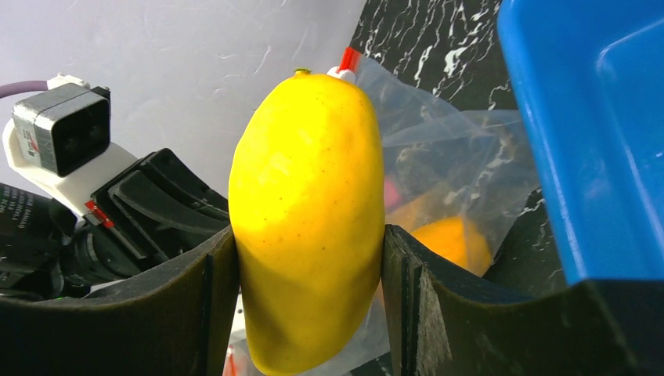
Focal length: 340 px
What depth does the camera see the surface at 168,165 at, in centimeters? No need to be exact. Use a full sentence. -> The z-distance from the camera to the surface at 168,165 is 23 cm.
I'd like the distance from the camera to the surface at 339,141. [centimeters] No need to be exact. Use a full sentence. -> From the viewpoint of this photo, the surface at 339,141 is 12 cm away.
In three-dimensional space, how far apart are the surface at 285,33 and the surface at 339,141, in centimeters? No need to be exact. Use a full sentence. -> distance from the surface at 285,33 to the surface at 339,141 is roughly 58 cm
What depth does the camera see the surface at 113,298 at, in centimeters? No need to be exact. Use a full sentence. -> The range from the camera to the surface at 113,298 is 7 cm.
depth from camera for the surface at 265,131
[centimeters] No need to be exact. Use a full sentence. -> Seen from the camera, the surface at 265,131 lies at a depth of 12 cm.
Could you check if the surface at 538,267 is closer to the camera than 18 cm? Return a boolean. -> false
